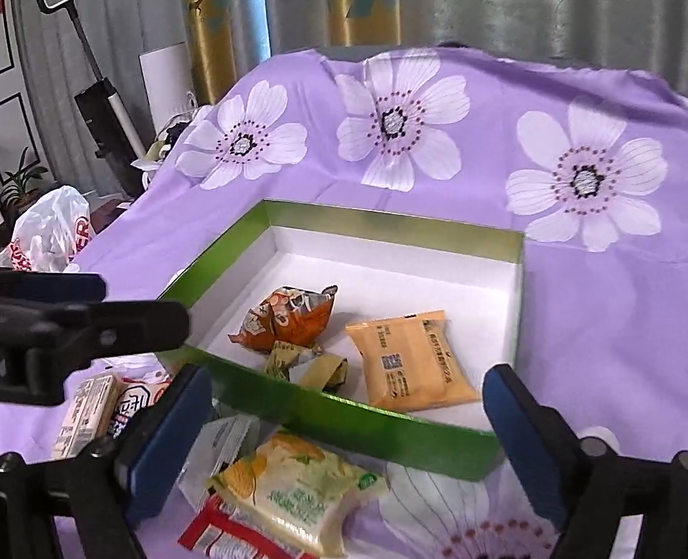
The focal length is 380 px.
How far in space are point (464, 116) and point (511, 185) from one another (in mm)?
119

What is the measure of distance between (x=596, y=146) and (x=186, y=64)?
1.150 metres

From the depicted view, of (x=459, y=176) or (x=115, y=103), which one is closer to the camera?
(x=459, y=176)

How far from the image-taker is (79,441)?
217 millimetres

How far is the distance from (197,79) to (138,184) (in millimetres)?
485

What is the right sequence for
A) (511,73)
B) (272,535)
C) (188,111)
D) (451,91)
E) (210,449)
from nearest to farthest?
1. (272,535)
2. (210,449)
3. (511,73)
4. (451,91)
5. (188,111)

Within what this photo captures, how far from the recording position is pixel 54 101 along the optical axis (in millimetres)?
1433

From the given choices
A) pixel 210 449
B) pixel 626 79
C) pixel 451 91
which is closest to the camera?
pixel 210 449

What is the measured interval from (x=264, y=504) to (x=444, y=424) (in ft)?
0.365

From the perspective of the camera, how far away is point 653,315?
0.281m

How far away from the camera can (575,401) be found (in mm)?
239

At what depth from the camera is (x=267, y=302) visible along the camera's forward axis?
11.71 inches

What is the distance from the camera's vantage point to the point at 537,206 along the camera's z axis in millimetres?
455

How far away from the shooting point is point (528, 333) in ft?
0.989

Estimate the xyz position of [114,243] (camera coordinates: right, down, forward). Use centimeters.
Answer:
(-33.8, -5.0, 48.0)

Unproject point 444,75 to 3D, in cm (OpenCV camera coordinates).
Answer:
(14.7, -29.9, 48.3)

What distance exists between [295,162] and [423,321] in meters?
0.438

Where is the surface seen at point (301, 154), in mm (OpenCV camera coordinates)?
(-75, -216, 626)

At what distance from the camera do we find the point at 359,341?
11.50 inches

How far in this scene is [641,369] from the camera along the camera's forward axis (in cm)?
24.1

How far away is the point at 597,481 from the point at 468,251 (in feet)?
0.959

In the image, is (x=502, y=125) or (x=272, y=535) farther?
(x=502, y=125)

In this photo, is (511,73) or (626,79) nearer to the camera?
(626,79)
